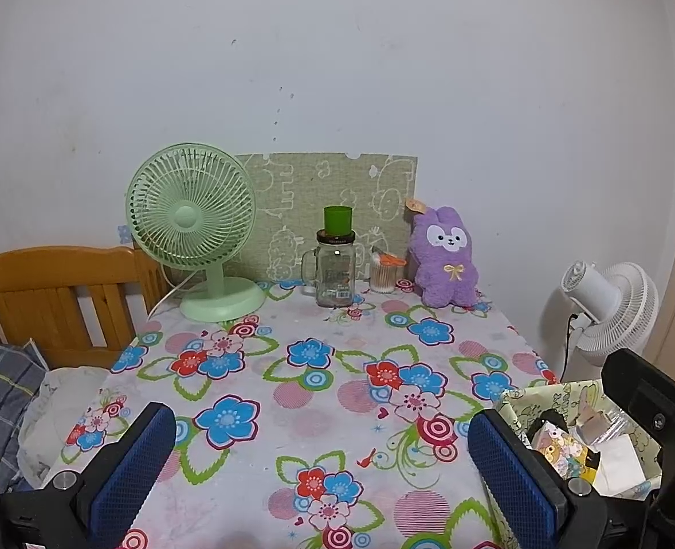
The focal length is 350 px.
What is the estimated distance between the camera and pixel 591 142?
28.69 inches

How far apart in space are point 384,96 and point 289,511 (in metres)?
0.74

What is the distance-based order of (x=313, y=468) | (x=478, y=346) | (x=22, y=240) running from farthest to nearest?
(x=22, y=240)
(x=478, y=346)
(x=313, y=468)

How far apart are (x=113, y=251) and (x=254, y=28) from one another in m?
0.59

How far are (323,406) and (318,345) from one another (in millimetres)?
145

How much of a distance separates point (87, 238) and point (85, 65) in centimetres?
43.7

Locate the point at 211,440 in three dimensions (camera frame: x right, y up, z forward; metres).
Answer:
(-0.148, -0.194, 0.363)

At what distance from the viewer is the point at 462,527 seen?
0.26 metres

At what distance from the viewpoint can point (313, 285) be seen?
78.6cm

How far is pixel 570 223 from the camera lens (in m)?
0.81

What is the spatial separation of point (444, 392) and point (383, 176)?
0.48 m

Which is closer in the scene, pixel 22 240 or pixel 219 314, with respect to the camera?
pixel 219 314

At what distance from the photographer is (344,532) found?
26.4 cm

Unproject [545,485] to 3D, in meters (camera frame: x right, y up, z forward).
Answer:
(0.051, -0.049, 0.063)

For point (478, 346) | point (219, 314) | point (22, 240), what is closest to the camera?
point (478, 346)

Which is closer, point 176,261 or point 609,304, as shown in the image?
point 176,261

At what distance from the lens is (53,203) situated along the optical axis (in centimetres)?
66.6

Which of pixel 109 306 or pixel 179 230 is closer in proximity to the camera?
pixel 179 230

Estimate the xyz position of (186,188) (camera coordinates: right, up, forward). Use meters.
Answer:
(-0.226, 0.134, 0.489)

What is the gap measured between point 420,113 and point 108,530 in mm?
797

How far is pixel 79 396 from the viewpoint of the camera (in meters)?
0.50

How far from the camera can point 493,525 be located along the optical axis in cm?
25.8

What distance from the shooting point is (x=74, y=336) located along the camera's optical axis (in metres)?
0.77
